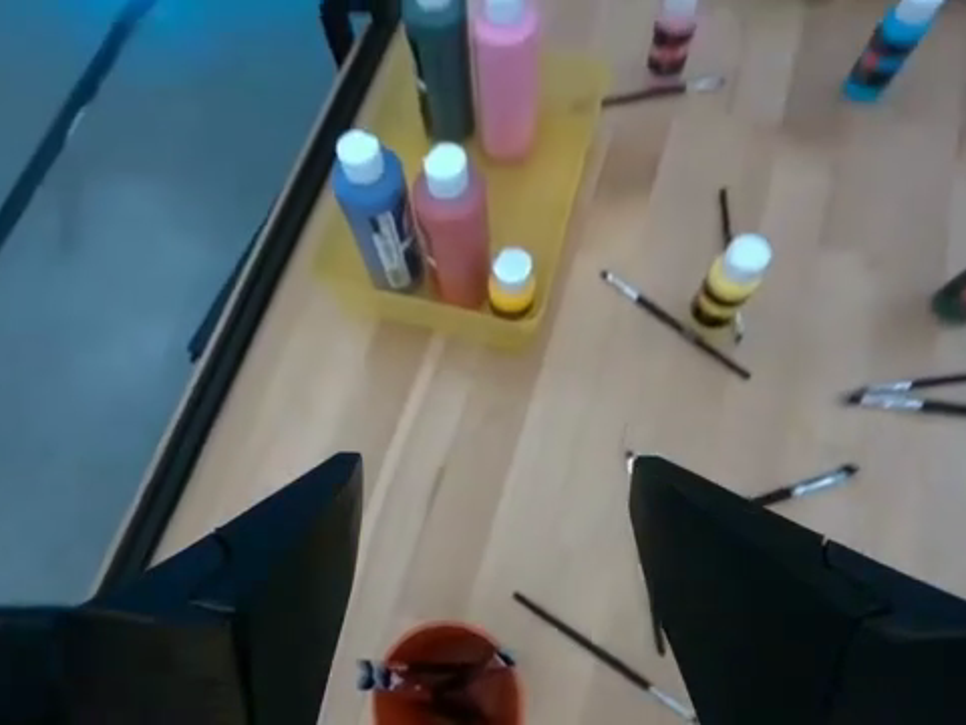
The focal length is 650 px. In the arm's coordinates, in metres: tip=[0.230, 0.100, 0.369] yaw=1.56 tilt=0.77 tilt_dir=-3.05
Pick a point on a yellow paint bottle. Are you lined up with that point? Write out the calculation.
Yellow paint bottle: pixel (735, 274)
Going straight down, the gripper lands at: (505, 615)
Error right in the image ~ 0.163 m
Error up in the image ~ 0.206 m
Image right, in the arm's axes = (cos(yaw), sin(yaw)) = (cos(1.56), sin(1.56)) = (0.011, 1.000)
Image up, in the arm's axes = (-sin(yaw), cos(yaw)) = (-1.000, 0.011)
Move = error right * image right + error up * image up = 0.163 * (0.011, 1.000) + 0.206 * (-1.000, 0.011) = (-0.204, 0.165) m
New position = tip + move = (0.230, 0.100) + (-0.204, 0.165) = (0.026, 0.265) m
Length of the move = sqrt((-0.204)**2 + 0.165**2) = 0.262 m
Lined up (within 0.02 m)? 0.262 >= 0.02, so no
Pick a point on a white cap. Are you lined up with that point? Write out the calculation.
White cap: pixel (443, 162)
Going straight down, the gripper lands at: (505, 615)
Error right in the image ~ -0.027 m
Error up in the image ~ 0.252 m
Image right, in the arm's axes = (cos(yaw), sin(yaw)) = (cos(1.56), sin(1.56)) = (0.011, 1.000)
Image up, in the arm's axes = (-sin(yaw), cos(yaw)) = (-1.000, 0.011)
Move = error right * image right + error up * image up = -0.027 * (0.011, 1.000) + 0.252 * (-1.000, 0.011) = (-0.252, -0.024) m
New position = tip + move = (0.230, 0.100) + (-0.252, -0.024) = (-0.022, 0.076) m
Length of the move = sqrt((-0.252)**2 + (-0.024)**2) = 0.253 m
Lined up (within 0.02 m)? 0.253 >= 0.02, so no
